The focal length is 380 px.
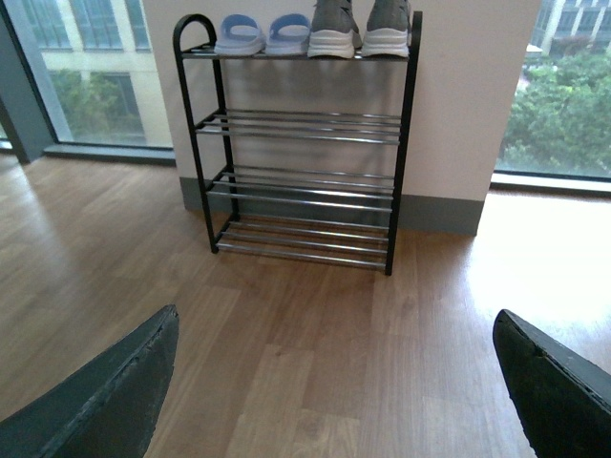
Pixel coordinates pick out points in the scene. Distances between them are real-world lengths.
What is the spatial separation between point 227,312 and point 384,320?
36.1 centimetres

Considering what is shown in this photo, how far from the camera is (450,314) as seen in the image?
86.9cm

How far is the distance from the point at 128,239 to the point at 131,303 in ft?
0.988

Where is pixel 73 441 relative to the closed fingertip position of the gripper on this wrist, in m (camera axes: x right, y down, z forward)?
(-0.045, 0.011, -0.040)

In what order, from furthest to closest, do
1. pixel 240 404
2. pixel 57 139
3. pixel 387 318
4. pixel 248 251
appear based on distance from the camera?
pixel 57 139, pixel 248 251, pixel 387 318, pixel 240 404

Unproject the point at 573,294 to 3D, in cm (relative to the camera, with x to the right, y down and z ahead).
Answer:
(64.8, 14.8, 91.3)

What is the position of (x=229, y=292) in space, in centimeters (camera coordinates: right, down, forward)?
(-18.9, 14.6, 94.5)

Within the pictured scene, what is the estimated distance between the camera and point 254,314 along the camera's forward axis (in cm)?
88.2

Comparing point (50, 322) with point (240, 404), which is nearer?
point (240, 404)

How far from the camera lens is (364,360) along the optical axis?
76.7 cm

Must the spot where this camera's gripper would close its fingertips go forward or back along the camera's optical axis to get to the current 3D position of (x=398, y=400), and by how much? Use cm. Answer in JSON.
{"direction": "forward", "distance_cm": 58.9}

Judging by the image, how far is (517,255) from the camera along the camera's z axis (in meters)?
1.052

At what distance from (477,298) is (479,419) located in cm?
32.9

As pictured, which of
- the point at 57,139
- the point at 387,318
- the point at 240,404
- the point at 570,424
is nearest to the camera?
the point at 570,424

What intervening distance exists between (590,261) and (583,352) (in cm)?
35.7

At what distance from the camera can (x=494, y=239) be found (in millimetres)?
1117

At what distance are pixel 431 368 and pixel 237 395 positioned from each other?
0.381 metres

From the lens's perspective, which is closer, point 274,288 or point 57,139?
point 274,288

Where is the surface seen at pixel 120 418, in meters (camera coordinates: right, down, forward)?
(-0.036, 0.036, 0.073)

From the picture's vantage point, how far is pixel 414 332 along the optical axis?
0.825 metres

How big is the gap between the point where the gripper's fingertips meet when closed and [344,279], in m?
0.889

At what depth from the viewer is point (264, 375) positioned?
74.5 centimetres

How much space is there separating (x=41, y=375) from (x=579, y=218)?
4.972 ft

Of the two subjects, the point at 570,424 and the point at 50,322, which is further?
the point at 50,322

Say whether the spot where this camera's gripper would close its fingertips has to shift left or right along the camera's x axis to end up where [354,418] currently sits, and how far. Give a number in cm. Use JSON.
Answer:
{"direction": "right", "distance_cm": 7.8}

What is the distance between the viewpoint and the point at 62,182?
1483mm

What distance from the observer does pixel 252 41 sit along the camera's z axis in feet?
2.655
